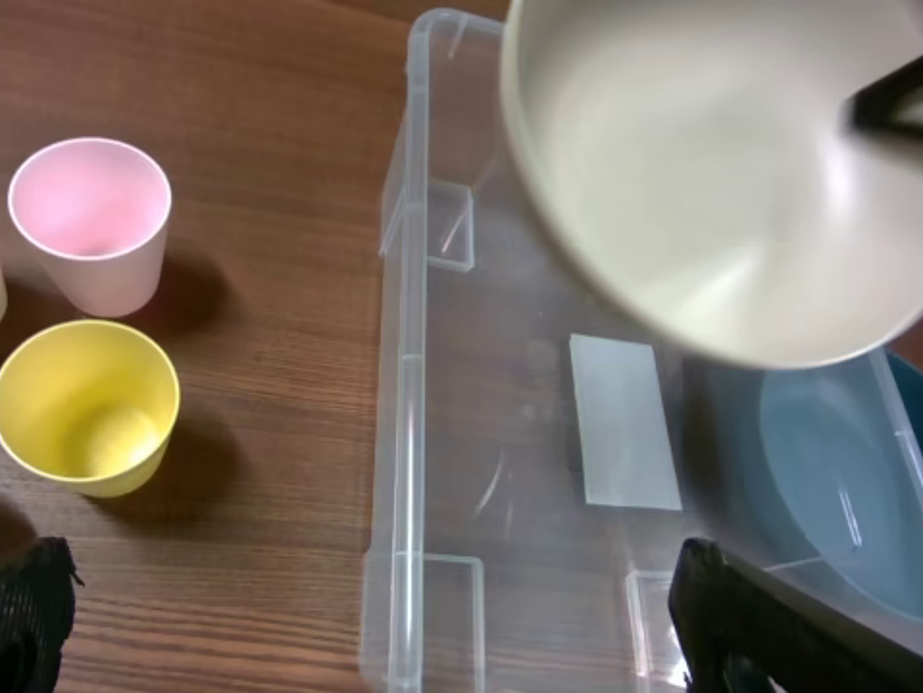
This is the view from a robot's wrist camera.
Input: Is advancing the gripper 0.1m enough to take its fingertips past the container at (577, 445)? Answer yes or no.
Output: No.
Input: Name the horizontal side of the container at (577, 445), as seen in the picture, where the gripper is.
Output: Left.
